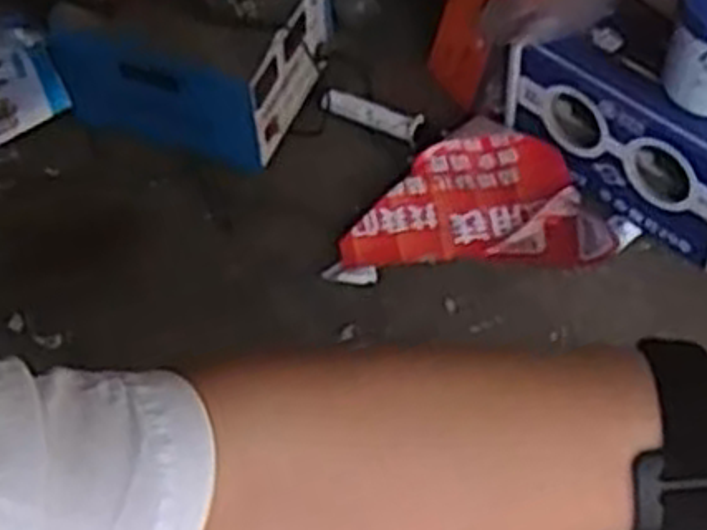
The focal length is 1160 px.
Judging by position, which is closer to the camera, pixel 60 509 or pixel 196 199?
pixel 60 509

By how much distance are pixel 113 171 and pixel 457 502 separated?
119.1 cm

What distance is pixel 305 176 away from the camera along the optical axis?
1.503 m

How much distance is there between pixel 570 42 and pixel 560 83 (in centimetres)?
5.6

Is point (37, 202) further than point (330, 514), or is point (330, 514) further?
point (37, 202)

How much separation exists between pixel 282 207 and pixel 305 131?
123 millimetres

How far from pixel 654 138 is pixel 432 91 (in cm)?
32.4

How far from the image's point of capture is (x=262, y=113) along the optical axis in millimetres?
1421

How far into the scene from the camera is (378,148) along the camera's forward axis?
1518 millimetres

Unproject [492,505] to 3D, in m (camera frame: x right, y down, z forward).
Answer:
(0.043, 0.074, 0.358)

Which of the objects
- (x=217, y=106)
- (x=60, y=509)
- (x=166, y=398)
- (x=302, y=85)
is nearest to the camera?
(x=60, y=509)

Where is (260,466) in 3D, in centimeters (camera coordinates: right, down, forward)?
(-2.7, 5.9, 34.5)

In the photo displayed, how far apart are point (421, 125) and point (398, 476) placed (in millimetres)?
1200

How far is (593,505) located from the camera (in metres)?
0.358

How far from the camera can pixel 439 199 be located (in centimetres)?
147.9

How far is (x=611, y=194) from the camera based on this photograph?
142.8cm

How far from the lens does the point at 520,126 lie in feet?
4.908

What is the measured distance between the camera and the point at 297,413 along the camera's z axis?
35.0 centimetres

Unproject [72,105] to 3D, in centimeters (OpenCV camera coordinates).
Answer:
(-34.7, -19.7, 143.1)

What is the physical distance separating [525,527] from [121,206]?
1.185m

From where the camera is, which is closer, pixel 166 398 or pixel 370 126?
pixel 166 398

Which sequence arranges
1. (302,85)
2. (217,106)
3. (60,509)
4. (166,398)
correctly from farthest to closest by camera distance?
(302,85)
(217,106)
(166,398)
(60,509)

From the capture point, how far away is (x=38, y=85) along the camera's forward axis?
1.423 metres
